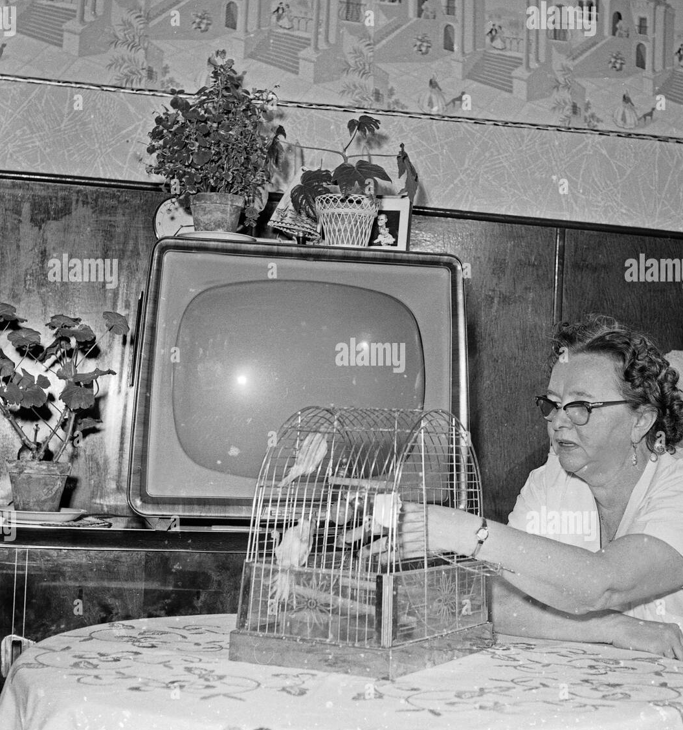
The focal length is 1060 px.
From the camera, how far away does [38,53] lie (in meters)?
2.97

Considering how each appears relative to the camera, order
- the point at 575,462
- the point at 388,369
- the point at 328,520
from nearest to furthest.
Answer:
the point at 328,520 < the point at 575,462 < the point at 388,369

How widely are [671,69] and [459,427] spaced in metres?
1.95

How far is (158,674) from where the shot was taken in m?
1.47

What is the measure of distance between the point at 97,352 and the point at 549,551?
5.27ft

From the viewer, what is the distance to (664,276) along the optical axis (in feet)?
10.6

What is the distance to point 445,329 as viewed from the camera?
2.53 m

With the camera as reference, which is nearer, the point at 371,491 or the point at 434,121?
the point at 371,491

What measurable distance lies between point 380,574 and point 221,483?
98 cm

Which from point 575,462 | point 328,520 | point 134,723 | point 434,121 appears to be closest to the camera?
point 134,723

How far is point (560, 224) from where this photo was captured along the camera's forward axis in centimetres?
317

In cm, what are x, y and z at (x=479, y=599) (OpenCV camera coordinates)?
(22, 38, 171)

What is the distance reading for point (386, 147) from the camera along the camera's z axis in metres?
3.12

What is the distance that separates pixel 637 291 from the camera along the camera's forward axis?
3.19m

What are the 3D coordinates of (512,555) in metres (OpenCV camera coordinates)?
(0.27, 0.30, 1.67)

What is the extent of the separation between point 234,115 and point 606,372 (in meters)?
1.19

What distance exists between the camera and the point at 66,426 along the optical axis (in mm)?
2866

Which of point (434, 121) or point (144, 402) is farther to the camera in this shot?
point (434, 121)

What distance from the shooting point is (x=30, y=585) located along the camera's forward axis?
7.16ft

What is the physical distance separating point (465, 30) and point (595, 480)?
5.37ft

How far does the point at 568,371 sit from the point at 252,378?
2.43ft

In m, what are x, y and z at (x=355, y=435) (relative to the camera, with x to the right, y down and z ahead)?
(0.03, 0.16, 2.38)

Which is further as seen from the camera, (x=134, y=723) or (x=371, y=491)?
(x=371, y=491)
